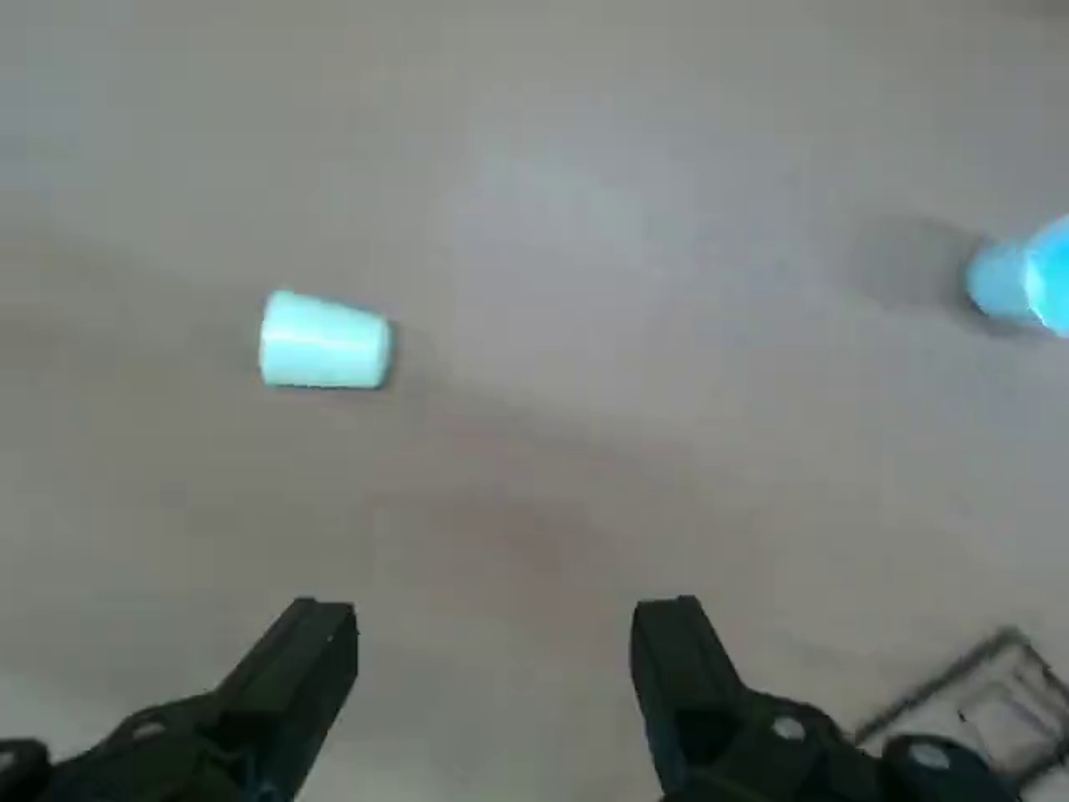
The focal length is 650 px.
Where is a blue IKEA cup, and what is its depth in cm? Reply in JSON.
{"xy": [1024, 276], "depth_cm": 44.8}
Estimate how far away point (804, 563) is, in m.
0.563
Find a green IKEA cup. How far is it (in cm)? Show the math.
Pixel: (324, 340)
Edges: (259, 338), (393, 343)
Span in the image = sqrt((393 - 259)**2 + (343 - 338)**2) = 134 px
Real span ~ 9.7 cm
Depth = focal length * real span / span in the image = 650 * 9.7 / 134 = 47.1 cm
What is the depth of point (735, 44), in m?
0.494
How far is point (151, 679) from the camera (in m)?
0.593
